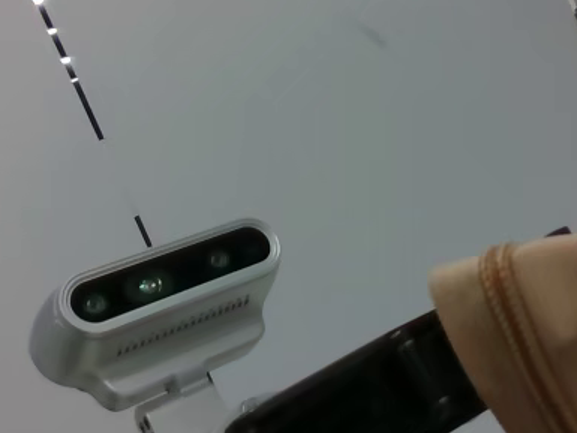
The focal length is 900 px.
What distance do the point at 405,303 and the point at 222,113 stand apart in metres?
0.223

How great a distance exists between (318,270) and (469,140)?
17.2 cm

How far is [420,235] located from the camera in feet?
2.533

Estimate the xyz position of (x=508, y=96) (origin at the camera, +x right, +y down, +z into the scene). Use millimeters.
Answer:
(191, -104, 775)

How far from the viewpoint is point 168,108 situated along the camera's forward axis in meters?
0.743

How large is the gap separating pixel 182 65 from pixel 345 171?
16.1 cm

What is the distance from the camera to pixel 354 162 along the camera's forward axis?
76.3 centimetres

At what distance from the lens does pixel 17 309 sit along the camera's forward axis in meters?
0.737

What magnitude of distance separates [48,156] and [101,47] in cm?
9.7

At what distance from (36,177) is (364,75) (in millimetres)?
279

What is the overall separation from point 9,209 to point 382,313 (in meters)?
0.315

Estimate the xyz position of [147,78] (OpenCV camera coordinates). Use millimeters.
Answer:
(-114, -112, 740)

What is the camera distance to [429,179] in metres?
0.771

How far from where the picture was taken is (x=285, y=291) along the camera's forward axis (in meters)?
0.762

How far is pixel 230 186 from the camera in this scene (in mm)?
752

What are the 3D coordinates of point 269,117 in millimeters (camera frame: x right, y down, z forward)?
(-16, -82, 753)

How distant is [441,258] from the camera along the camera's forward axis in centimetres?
77.5

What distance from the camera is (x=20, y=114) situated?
2.398ft
